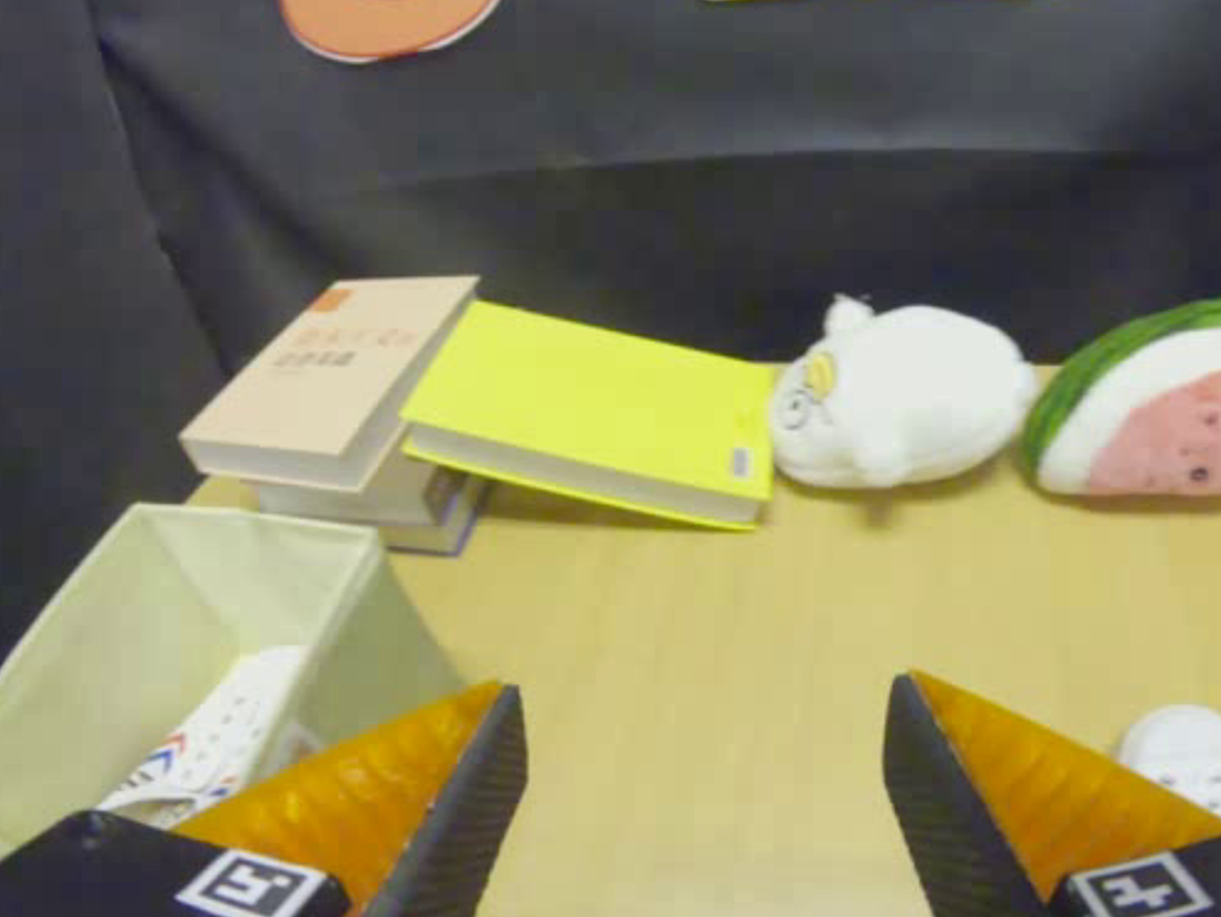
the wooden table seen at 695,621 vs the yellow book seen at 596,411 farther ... yellow book
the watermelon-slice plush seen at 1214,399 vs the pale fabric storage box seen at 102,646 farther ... watermelon-slice plush
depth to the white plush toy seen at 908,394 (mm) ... 517
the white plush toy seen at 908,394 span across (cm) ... 18.0
